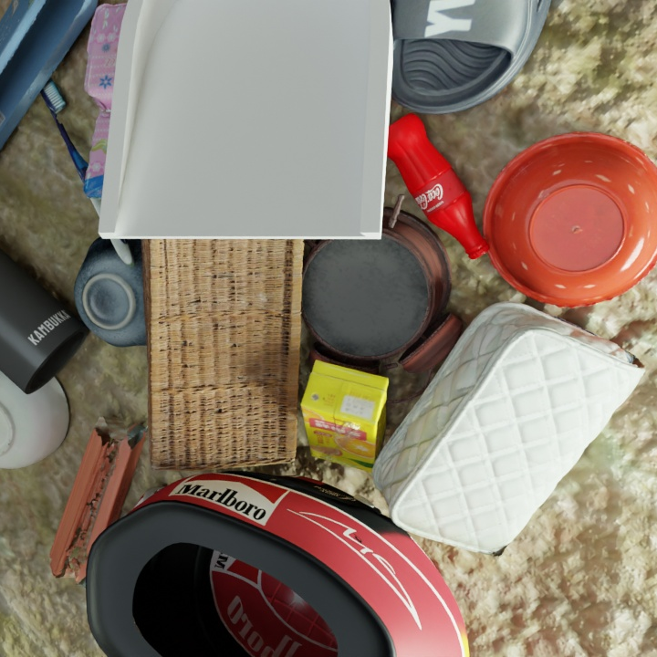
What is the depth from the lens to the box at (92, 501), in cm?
80.6
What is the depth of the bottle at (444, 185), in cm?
63.4
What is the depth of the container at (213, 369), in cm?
66.5
